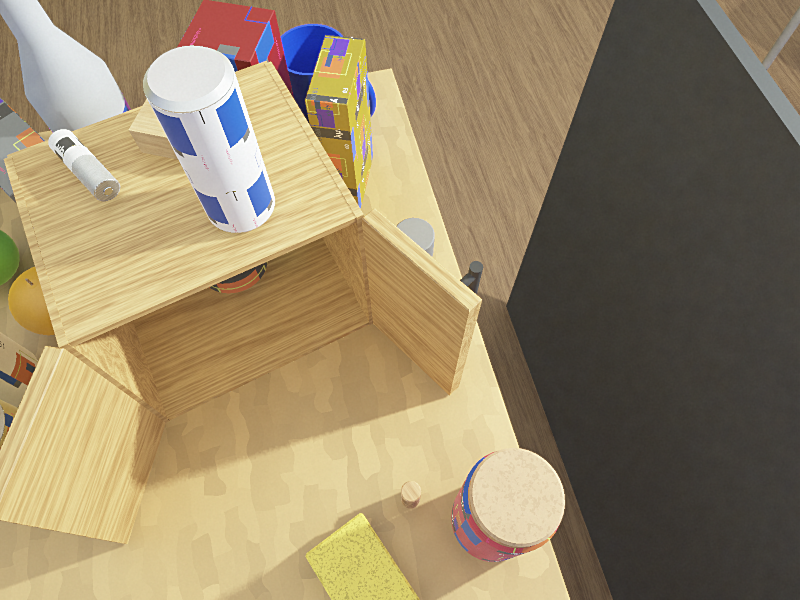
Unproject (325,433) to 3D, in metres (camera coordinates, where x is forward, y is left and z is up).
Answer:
(0.590, 0.074, -0.133)

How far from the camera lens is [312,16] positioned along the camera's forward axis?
2.228 m

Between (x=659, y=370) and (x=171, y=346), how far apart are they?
2.333ft

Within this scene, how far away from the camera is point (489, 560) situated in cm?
51.5

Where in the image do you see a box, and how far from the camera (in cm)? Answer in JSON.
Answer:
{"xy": [343, 110], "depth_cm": 55.6}

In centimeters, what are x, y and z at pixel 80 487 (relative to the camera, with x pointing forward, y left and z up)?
(45.6, 24.5, -14.4)

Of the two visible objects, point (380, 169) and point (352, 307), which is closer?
point (352, 307)

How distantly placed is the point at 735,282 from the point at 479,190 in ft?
3.991

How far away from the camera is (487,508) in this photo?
1.370 ft

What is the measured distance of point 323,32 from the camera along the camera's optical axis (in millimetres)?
695

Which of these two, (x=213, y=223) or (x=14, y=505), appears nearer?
(x=14, y=505)

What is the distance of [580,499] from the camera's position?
1.422 meters

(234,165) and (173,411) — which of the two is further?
(173,411)

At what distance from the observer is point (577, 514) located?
56.52 inches

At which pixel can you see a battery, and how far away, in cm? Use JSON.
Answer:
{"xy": [84, 165], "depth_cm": 45.9}

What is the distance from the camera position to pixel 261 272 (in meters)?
0.651

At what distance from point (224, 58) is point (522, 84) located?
6.216 feet

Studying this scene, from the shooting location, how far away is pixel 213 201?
0.416m

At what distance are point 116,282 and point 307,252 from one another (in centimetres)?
26.4
